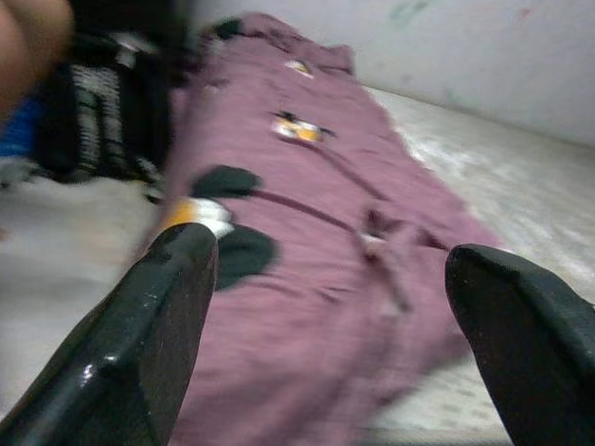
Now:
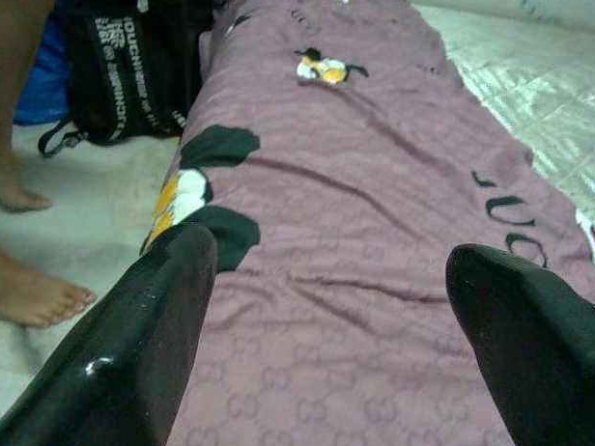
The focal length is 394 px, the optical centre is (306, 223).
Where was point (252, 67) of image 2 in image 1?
[240, 121]
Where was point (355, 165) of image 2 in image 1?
[339, 205]
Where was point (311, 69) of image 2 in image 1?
[289, 129]
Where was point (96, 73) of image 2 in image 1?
[66, 114]
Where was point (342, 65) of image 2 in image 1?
[315, 127]
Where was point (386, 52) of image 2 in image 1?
[348, 121]
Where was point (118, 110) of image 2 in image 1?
[85, 150]
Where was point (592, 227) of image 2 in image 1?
hidden
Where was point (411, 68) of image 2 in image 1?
[370, 135]
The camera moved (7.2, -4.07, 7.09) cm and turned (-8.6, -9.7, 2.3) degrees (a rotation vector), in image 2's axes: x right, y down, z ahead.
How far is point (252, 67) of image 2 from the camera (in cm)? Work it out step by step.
Same point in image 1: (240, 121)
Lens distortion: small
Corrected for the turn = (240, 121) rotated by (8.6, 9.7, -2.3) degrees = (300, 58)
Shift in x = 300 − 252 = 48 px
Pixels from centre = 300 − 306 = -6 px
Depth = (focal length × move right − pixels from centre × move ahead) / shift = (394 × 7.2 − (-6) × 7.09) / 48 = (2836.8 − (-42.54)) / 48 = 2879.34 / 48 = 60.0 cm
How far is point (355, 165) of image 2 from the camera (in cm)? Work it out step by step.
Same point in image 1: (339, 205)
Lens distortion: small
Corrected for the turn = (339, 205) rotated by (8.6, 9.7, -2.3) degrees = (407, 141)
Shift in x = 407 − 355 = 52 px
Pixels from centre = 407 − 306 = 101 px
Depth = (focal length × move right − pixels from centre × move ahead) / shift = (394 × 7.2 − 101 × 7.09) / 52 = (2836.8 − 716.09) / 52 = 2120.71 / 52 = 40.8 cm
